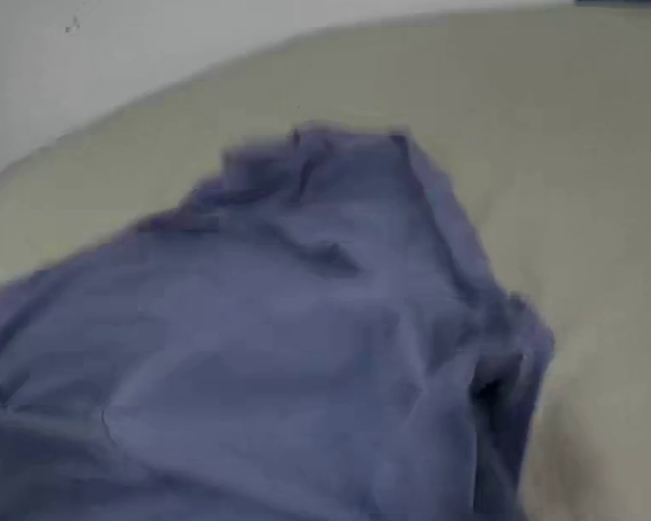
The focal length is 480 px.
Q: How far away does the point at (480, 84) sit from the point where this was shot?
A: approximately 55.0 centimetres
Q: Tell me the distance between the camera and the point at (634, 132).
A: approximately 35.6 centimetres
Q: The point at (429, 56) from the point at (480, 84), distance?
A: approximately 21.6 centimetres
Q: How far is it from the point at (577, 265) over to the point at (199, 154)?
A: approximately 52.7 centimetres
